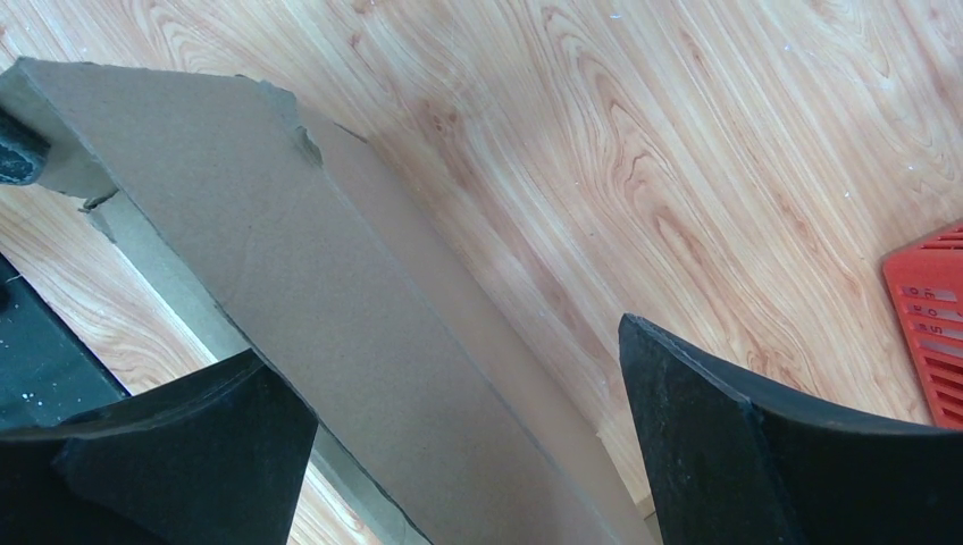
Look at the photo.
The gap from the gripper tips to the cardboard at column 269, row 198 is around 65 millimetres.
